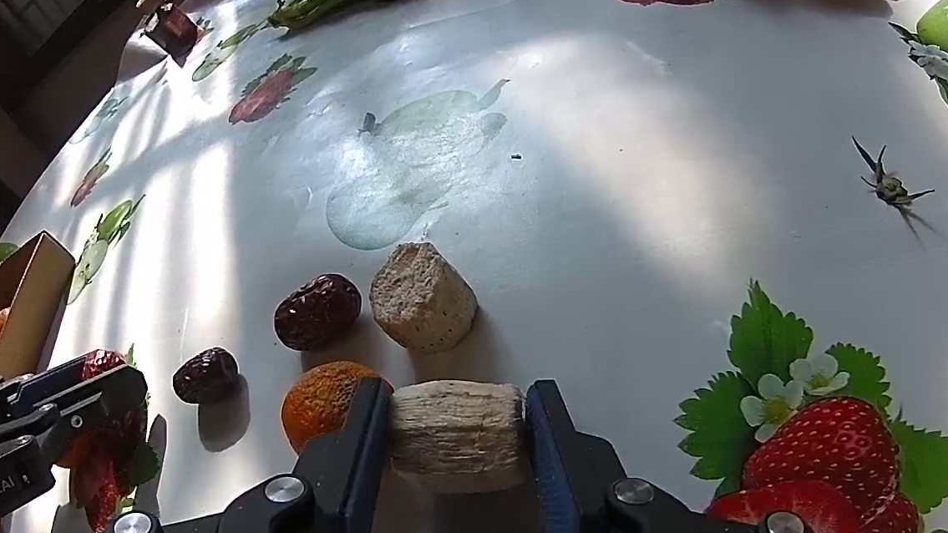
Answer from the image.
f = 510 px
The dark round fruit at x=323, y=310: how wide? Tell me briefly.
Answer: Edge to edge, the dark round fruit at x=323, y=310 spans 2.0 cm.
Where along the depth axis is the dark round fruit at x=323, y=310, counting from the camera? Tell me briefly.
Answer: Along the camera's viewing axis, the dark round fruit at x=323, y=310 is 15.9 cm out.
